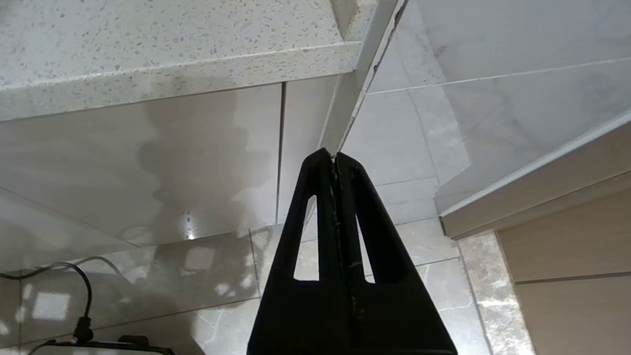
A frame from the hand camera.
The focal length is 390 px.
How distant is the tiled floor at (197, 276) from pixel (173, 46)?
83.9 centimeters.
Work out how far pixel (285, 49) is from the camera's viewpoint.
27.6 centimeters.
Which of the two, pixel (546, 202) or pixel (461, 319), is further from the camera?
Pixel (461, 319).
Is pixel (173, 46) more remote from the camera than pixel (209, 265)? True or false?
False.
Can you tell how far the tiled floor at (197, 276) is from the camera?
100.3 centimeters.
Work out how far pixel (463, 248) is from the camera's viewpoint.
115.4 centimeters.
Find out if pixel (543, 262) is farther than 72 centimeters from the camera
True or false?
True.
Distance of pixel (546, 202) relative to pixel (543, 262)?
34.2 centimeters.
